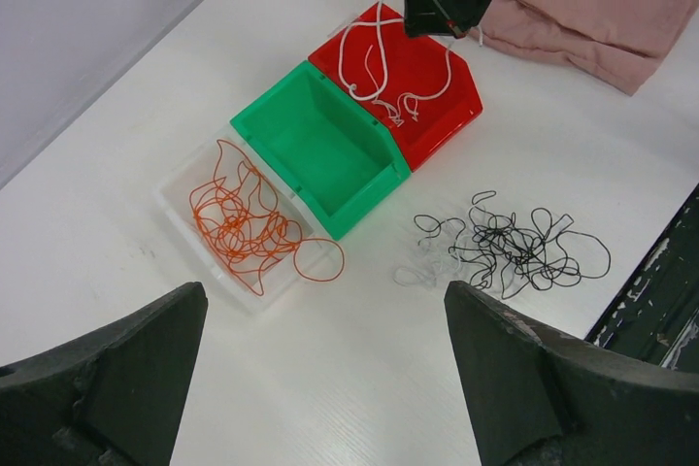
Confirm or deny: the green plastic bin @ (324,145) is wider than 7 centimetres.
yes
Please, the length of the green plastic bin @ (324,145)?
~18.1 centimetres
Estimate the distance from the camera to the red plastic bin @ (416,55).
~51.2 centimetres
